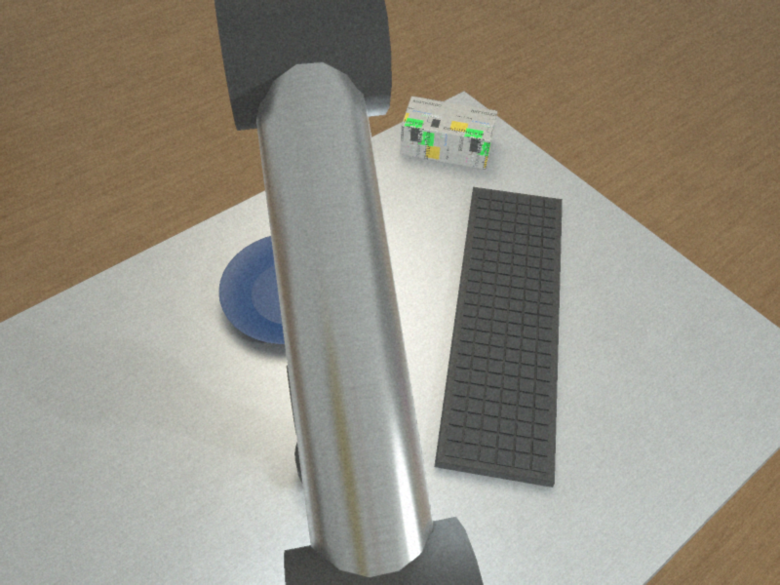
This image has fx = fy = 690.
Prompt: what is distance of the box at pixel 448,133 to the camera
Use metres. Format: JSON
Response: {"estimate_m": 1.012}

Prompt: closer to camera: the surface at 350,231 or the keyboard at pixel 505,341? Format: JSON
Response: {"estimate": "surface at 350,231"}

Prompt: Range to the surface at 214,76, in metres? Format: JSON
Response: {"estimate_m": 2.392}

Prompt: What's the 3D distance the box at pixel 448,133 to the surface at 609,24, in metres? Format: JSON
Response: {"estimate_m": 1.974}

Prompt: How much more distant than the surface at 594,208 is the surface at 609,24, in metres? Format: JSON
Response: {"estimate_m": 1.644}

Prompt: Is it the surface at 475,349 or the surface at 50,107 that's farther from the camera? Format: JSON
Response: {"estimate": "surface at 50,107"}

